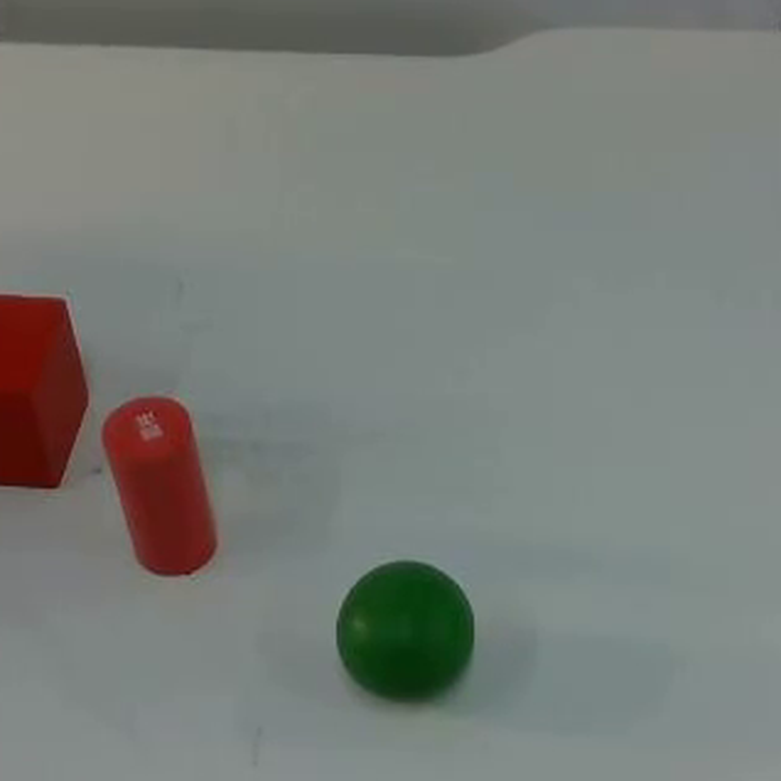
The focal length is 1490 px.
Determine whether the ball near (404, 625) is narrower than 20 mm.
Nope.

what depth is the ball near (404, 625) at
44.4 cm.

